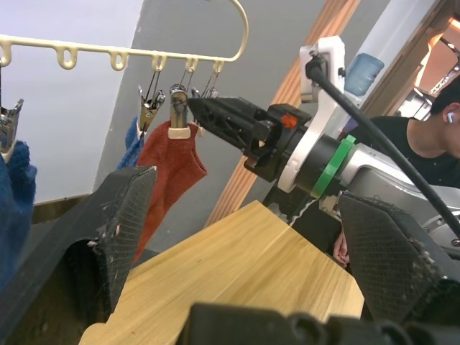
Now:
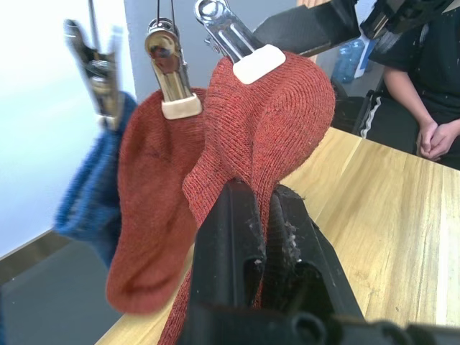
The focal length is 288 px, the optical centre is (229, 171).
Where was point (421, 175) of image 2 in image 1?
[324, 272]
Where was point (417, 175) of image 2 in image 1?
[321, 271]
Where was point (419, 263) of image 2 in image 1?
hidden
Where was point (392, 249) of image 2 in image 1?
hidden
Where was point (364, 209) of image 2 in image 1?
[270, 288]
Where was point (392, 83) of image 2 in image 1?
hidden
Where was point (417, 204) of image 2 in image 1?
[312, 295]
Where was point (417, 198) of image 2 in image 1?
[314, 290]
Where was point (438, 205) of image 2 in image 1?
[328, 301]
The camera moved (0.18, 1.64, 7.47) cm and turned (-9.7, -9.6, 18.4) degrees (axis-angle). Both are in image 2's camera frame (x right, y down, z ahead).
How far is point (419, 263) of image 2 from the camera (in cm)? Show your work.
Same point in image 1: hidden, so can't triangulate
Estimated depth: about 33.2 cm
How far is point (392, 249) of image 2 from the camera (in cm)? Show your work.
Same point in image 1: hidden, so can't triangulate
Estimated depth: about 34.5 cm
